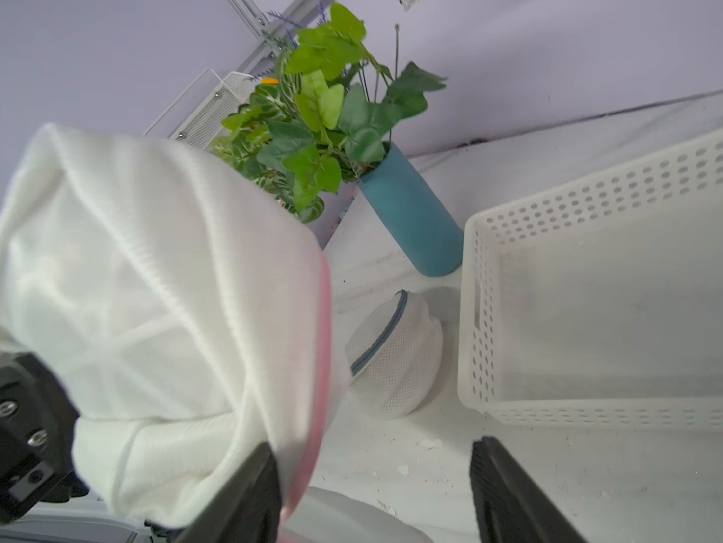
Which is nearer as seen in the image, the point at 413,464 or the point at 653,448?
the point at 653,448

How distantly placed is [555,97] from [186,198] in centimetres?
62.7

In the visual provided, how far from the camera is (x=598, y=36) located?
1.438 ft

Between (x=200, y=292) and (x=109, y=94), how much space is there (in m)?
0.742

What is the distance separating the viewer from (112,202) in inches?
3.48

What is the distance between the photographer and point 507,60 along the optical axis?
529 millimetres

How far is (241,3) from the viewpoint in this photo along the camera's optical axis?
2.394 ft

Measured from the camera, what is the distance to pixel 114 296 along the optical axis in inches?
4.12

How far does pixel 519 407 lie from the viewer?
0.988ft

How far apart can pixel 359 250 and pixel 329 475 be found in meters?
0.431

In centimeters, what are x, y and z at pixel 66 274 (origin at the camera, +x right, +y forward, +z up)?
(-9.3, 10.9, -0.1)

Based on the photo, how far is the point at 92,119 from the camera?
0.608 meters

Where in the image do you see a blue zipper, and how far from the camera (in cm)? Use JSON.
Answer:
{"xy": [384, 337], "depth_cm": 42.2}

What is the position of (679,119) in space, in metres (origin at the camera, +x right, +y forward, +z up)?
(0.433, 0.430, 0.192)

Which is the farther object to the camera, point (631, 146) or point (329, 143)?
point (631, 146)

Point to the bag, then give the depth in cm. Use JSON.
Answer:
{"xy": [153, 311], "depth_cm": 10.3}

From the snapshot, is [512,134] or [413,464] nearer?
[413,464]

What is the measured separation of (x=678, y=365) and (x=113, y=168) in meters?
0.436

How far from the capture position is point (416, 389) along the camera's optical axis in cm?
42.5
